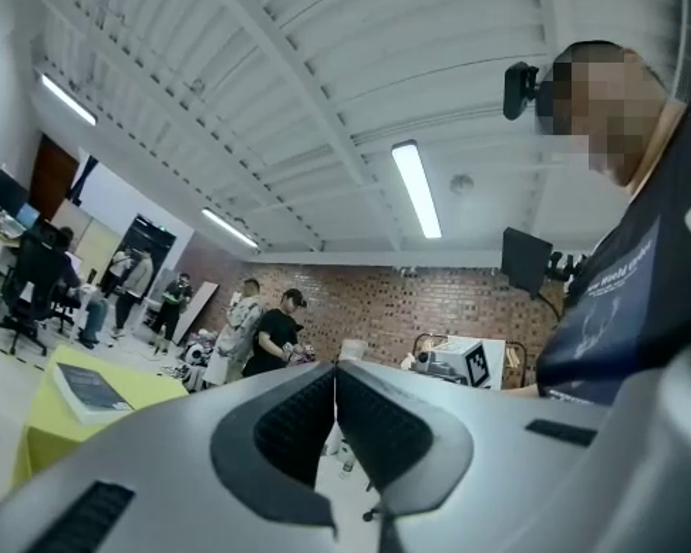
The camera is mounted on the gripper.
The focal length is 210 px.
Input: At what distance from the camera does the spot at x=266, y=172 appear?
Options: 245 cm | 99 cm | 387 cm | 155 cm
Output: 245 cm
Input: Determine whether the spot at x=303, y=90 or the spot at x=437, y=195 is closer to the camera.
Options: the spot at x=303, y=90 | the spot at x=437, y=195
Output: the spot at x=303, y=90
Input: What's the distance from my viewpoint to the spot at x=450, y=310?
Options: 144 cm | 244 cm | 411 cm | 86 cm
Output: 244 cm
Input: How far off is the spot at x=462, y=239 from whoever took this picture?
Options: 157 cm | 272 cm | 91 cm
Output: 272 cm
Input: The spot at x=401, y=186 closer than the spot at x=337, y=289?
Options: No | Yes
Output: Yes
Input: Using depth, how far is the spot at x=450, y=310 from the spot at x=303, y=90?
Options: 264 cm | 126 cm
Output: 264 cm
